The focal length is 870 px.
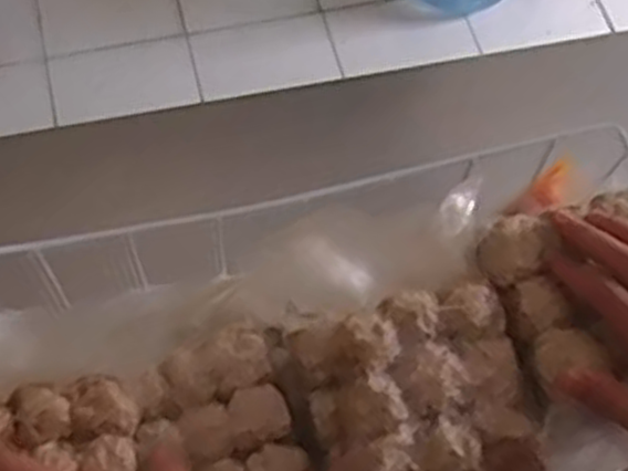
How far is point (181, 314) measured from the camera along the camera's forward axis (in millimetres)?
600

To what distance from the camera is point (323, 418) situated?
0.55 metres

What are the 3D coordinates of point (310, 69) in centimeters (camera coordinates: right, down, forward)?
(-1.0, -34.2, 181.2)

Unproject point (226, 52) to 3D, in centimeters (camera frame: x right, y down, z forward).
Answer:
(-18.0, -37.1, 177.5)

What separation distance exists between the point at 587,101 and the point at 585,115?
15mm

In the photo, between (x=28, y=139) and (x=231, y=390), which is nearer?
(x=231, y=390)

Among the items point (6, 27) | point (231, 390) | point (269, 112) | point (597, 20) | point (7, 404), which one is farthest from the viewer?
point (597, 20)

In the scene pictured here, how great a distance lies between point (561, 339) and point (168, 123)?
440 millimetres

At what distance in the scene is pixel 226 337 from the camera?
56.0cm

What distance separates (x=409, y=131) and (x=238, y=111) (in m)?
0.16

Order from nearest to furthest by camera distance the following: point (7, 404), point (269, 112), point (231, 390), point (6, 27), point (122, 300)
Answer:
1. point (7, 404)
2. point (231, 390)
3. point (122, 300)
4. point (269, 112)
5. point (6, 27)

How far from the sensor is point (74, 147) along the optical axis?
79.8 cm

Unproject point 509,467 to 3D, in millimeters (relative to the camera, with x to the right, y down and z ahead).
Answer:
(111, 132, 497)

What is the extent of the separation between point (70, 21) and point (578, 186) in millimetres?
1528

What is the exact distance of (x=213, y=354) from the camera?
1.827 feet

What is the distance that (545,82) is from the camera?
0.84 m

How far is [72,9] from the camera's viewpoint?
1913 mm

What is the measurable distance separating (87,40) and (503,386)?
5.303 feet

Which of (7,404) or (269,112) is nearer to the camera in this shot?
(7,404)

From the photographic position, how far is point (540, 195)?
63.9 cm

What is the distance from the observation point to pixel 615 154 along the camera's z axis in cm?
61.4

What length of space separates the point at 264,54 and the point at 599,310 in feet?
4.51

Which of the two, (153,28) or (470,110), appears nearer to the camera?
(470,110)
